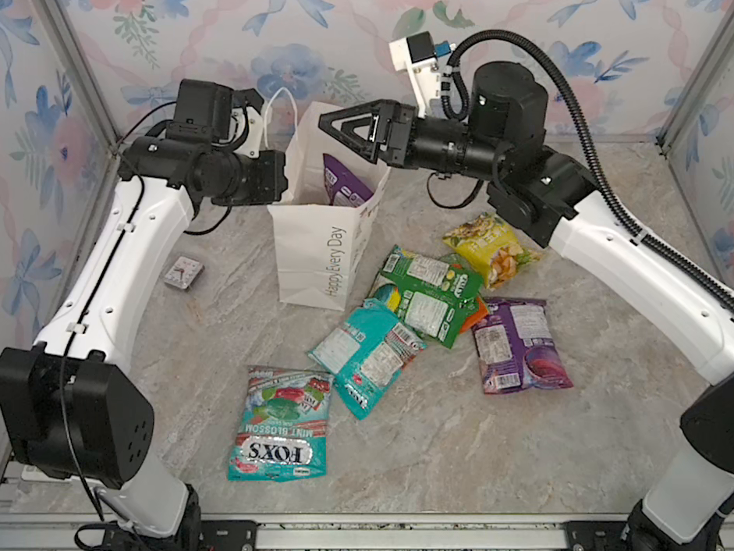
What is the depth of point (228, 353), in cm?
93.1
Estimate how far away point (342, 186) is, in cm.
95.4
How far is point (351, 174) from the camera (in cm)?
95.6
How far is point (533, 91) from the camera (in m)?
0.536
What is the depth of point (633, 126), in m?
1.259
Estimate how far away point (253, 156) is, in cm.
72.9
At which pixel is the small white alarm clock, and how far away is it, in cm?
(186, 271), 99.9 cm
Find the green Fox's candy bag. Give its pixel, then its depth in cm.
(435, 295), 94.5 cm
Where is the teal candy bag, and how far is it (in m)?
(371, 351), 0.890 m
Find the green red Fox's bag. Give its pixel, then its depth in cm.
(290, 408), 84.2 cm
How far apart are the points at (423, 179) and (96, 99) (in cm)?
67.2
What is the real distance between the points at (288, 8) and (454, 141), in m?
0.567
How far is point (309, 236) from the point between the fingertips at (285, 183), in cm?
8.2
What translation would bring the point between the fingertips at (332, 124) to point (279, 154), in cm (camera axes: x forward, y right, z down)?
5.6, -6.8, 3.0
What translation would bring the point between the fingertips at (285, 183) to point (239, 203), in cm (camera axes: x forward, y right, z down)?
-8.8, -4.8, 2.8
